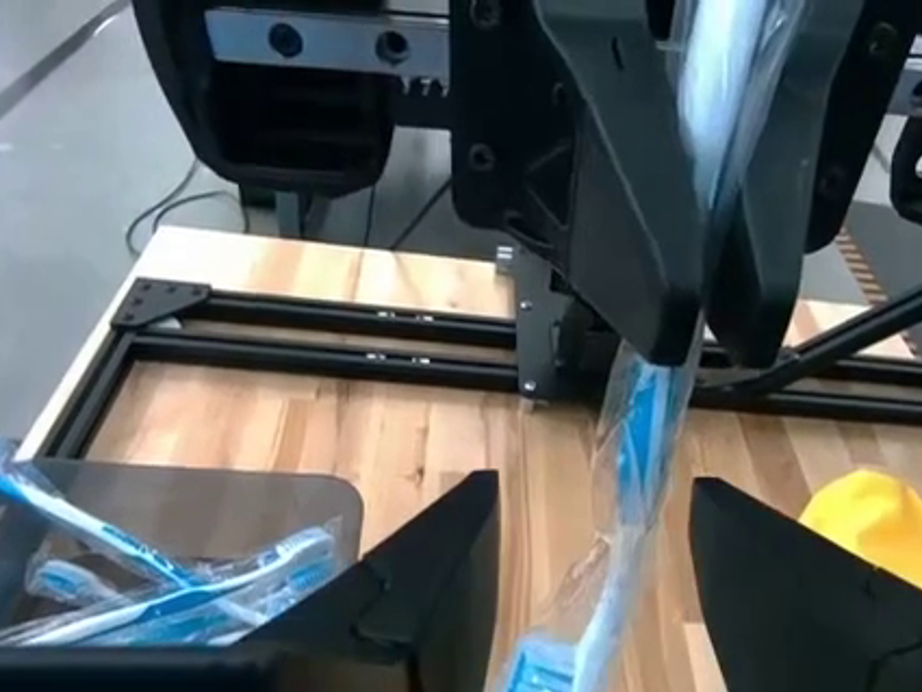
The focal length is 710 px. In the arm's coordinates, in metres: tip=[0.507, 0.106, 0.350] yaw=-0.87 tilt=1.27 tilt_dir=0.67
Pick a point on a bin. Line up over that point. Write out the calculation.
Bin: at (285, 510)
Spot straight below the gripper: (603, 519)
Gap right in the picture ~ -0.130 m
Gap up in the picture ~ 0.207 m
Picture right, in the arm's axes = (cos(yaw), sin(yaw)) = (cos(-0.87), sin(-0.87)) = (0.645, -0.764)
Picture up, in the arm's axes = (-sin(yaw), cos(yaw)) = (0.764, 0.645)
Move = gap right * picture right + gap up * picture up = -0.130 * (0.645, -0.764) + 0.207 * (0.764, 0.645) = (0.074, 0.233) m
Goal = tip + move = (0.507, 0.106) + (0.074, 0.233) = (0.581, 0.339) m
Distance to move = sqrt(0.074**2 + 0.233**2) = 0.244 m
Lined up before moving (within 0.02 m)? 0.244 >= 0.02, so no
